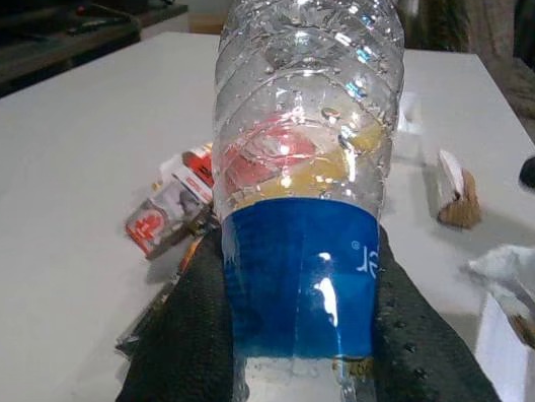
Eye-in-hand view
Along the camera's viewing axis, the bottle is 9 centimeters out.
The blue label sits 6 centimeters from the camera.
